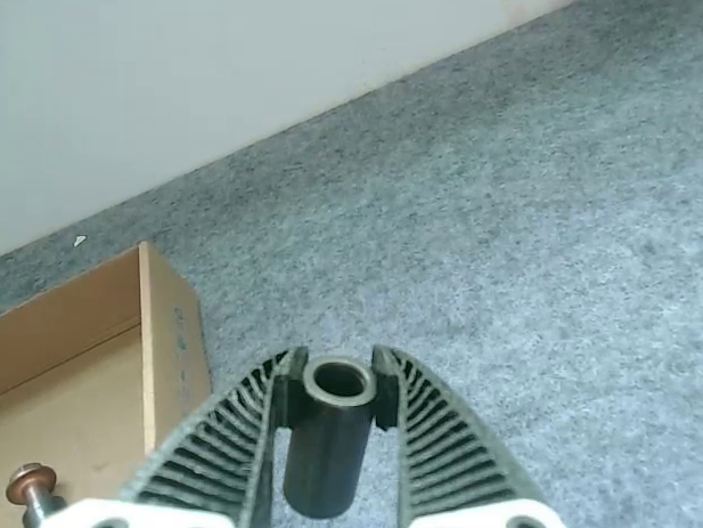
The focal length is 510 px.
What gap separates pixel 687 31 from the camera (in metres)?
0.336

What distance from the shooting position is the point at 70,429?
11.20 inches

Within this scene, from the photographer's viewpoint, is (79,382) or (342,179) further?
(342,179)

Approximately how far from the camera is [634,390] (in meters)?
0.198

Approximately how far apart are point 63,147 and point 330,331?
28.2cm

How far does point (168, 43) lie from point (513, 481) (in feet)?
1.255

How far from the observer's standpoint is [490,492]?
0.082 meters

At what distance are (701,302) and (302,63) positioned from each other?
31.7 cm

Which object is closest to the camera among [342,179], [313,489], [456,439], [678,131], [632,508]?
[456,439]

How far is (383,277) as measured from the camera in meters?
0.282

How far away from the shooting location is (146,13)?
1.173 feet

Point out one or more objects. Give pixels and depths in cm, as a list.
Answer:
- dark sleeve (326, 453): 11.9 cm

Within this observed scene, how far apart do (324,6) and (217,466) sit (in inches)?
14.44

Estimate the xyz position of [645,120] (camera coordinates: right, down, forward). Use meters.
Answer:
(0.171, -0.084, 0.294)

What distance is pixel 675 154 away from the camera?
269 mm

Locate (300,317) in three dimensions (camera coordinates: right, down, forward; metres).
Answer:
(-0.028, 0.030, 0.284)

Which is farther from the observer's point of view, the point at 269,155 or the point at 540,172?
the point at 269,155

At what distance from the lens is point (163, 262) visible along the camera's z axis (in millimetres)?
296
